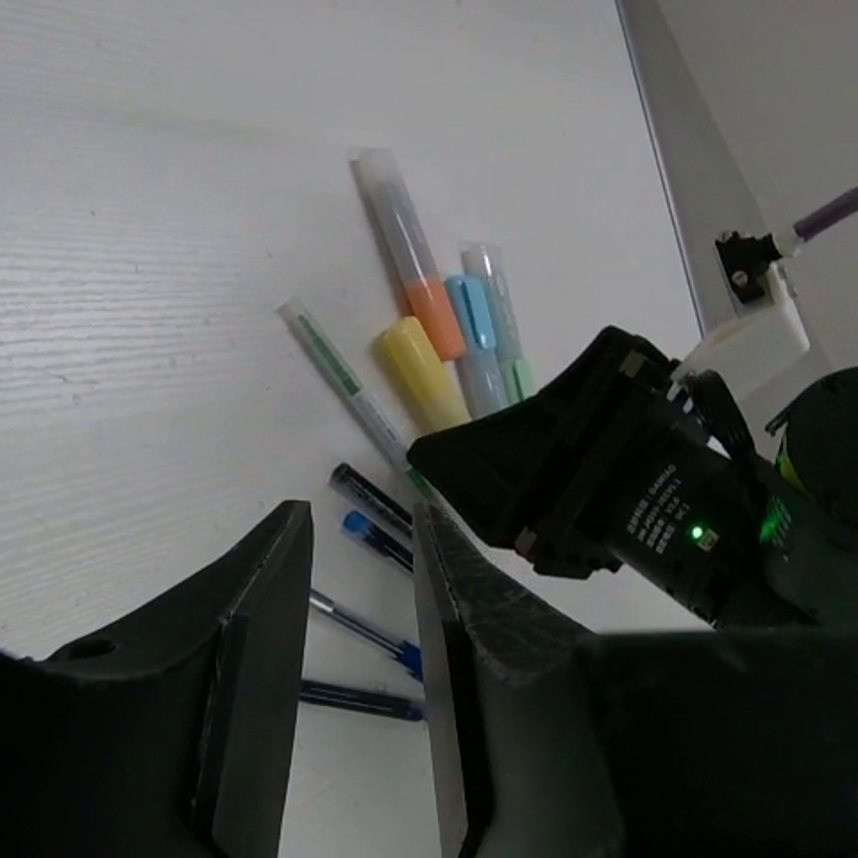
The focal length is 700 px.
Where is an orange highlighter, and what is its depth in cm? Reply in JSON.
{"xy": [385, 188], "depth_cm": 36.7}
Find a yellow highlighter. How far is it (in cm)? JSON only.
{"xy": [408, 349], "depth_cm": 34.9}
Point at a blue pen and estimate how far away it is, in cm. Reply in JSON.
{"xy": [479, 374], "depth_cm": 39.3}
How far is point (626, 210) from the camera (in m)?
0.58
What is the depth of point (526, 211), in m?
0.47
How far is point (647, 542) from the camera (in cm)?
25.7
